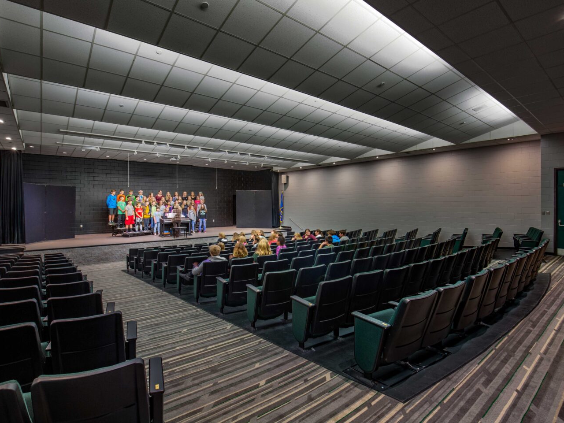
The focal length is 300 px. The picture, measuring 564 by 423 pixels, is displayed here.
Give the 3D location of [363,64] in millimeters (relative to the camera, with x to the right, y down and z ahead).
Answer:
(1547, -2814, 5707)

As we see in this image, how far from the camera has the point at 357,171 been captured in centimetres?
1551

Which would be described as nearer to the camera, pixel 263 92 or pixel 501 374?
pixel 501 374

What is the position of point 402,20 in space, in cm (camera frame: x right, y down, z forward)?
(151, -239, 375)

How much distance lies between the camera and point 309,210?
17.9 meters

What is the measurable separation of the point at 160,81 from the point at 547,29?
6473mm

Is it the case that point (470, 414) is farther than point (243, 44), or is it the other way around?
point (243, 44)

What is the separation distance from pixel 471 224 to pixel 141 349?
12.3 meters

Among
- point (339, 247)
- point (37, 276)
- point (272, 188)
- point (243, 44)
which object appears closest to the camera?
point (37, 276)

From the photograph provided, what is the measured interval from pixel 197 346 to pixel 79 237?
44.8 feet

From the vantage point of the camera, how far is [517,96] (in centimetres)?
602

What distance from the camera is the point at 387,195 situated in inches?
562

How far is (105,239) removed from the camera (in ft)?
43.5

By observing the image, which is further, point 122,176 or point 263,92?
point 122,176

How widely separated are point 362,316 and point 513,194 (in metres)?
11.1

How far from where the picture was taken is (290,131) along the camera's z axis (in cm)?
1126

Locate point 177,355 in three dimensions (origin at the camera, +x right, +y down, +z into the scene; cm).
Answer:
(-109, 150, 310)

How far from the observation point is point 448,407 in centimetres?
220

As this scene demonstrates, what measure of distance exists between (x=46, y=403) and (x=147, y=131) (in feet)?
35.4

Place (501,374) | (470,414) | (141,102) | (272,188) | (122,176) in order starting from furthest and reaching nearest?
(272,188) > (122,176) > (141,102) > (501,374) > (470,414)

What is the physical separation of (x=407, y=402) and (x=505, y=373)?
1.10 m

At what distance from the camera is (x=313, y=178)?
17843 mm

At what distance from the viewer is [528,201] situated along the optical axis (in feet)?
33.9
